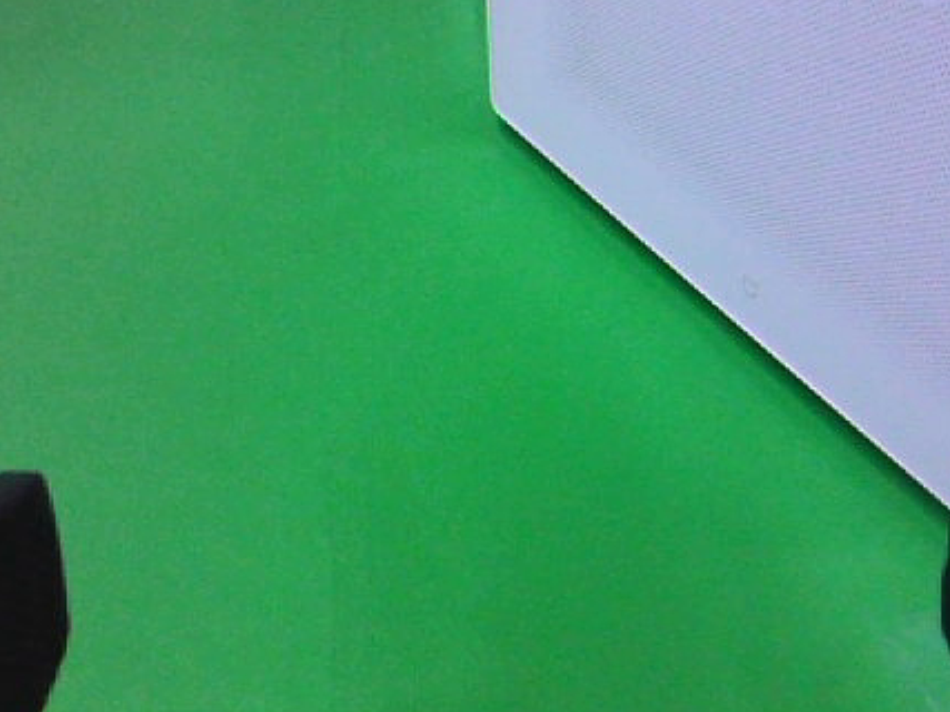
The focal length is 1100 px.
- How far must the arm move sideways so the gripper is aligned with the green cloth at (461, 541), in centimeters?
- Left 1.4 cm.
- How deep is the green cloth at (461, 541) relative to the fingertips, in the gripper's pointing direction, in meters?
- 0.243 m.
